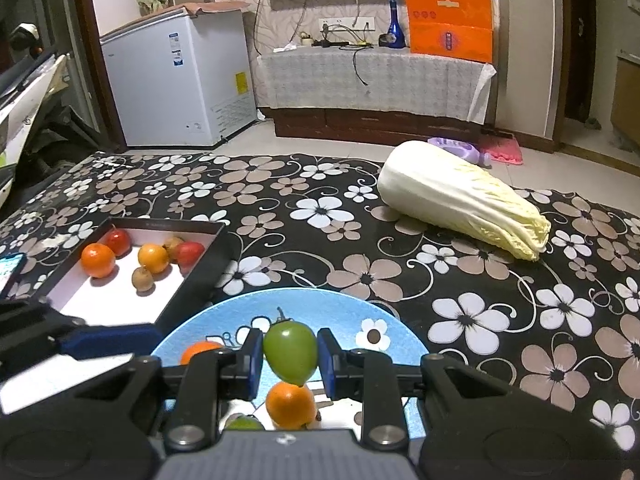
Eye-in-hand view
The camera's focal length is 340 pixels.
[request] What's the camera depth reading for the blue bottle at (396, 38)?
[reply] about 150.6 cm
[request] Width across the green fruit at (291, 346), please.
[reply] about 2.7 cm
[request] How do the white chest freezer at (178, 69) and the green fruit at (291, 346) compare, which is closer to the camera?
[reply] the green fruit
